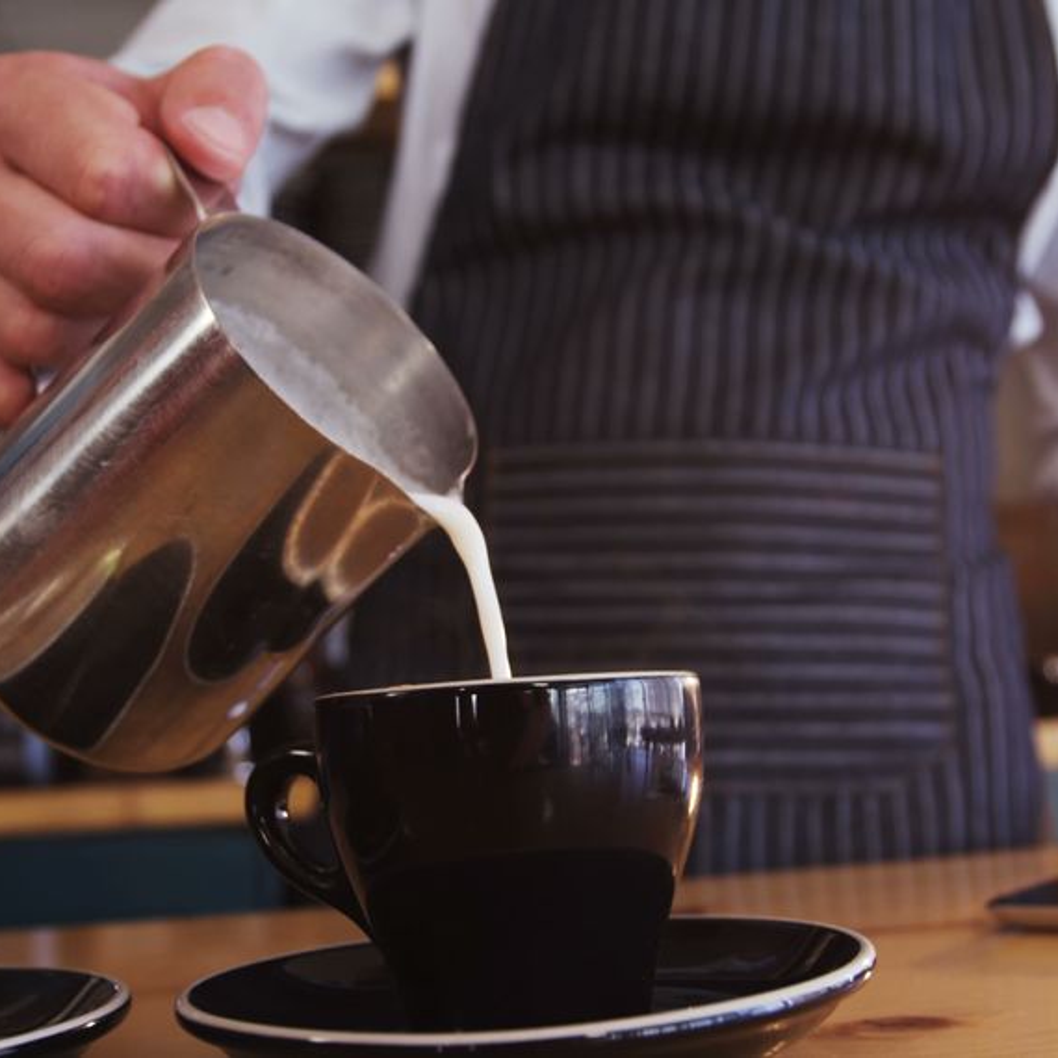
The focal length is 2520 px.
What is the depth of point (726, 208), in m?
0.892
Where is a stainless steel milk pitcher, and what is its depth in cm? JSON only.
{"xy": [195, 500], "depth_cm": 60.1}
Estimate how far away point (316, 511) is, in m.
0.605
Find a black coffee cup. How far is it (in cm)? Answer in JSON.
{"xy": [500, 838], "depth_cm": 53.0}
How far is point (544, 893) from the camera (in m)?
0.532
